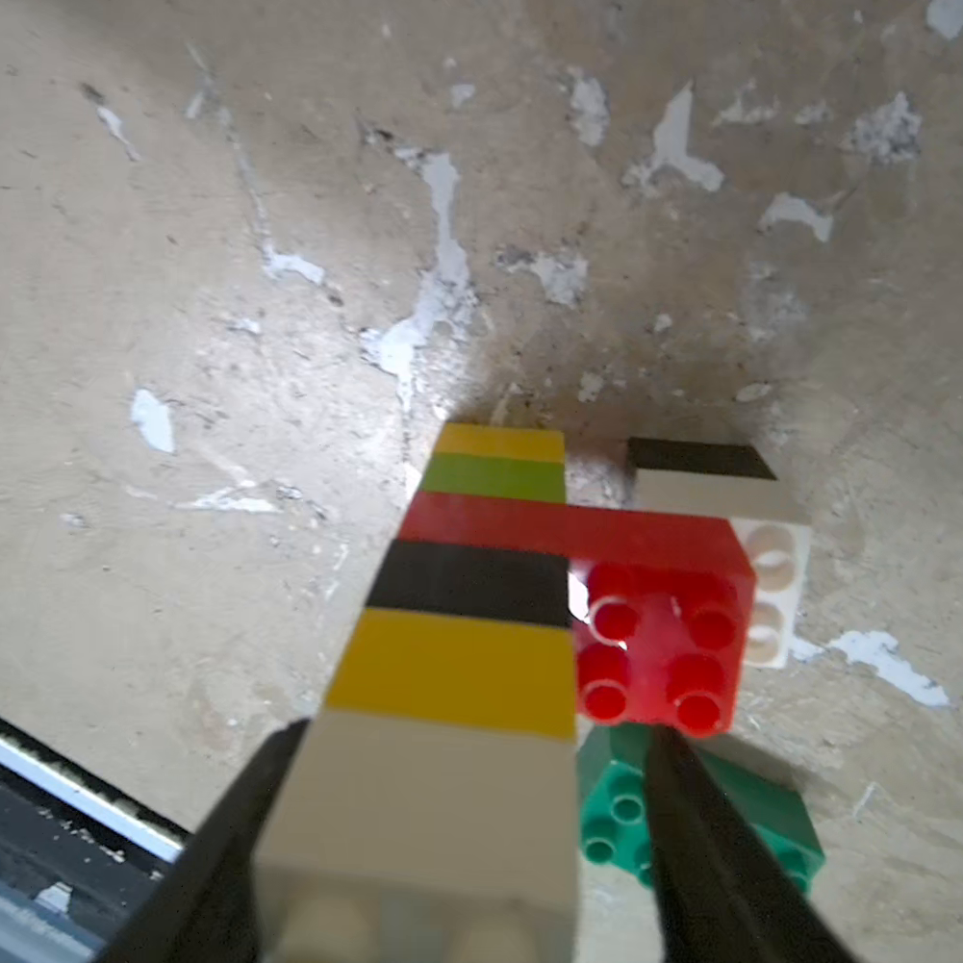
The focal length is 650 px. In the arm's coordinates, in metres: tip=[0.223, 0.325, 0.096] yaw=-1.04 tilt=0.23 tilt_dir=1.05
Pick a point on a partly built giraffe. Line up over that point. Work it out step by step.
Partly built giraffe: pixel (468, 581)
Going straight down, the gripper lands at: (508, 510)
Offset right in the image ~ -0.003 m
Offset up in the image ~ 0.019 m (measured in the arm's xy plane; from this camera angle, the point appears below the landing spot)
Image right, in the arm's axes = (cos(yaw), sin(yaw)) = (cos(-1.04), sin(-1.04)) = (0.506, -0.862)
Image up, in the arm's axes = (-sin(yaw), cos(yaw)) = (0.862, 0.506)
Move = offset right * image right + offset up * image up = -0.003 * (0.506, -0.862) + 0.019 * (0.862, 0.506) = (0.015, 0.012) m
Target = tip + move = (0.223, 0.325) + (0.015, 0.012) = (0.238, 0.337) m
Length of the move = sqrt(0.015**2 + 0.012**2) = 0.019 m
Lined up before the move (within 0.02 m)? 0.019 < 0.02, so yes
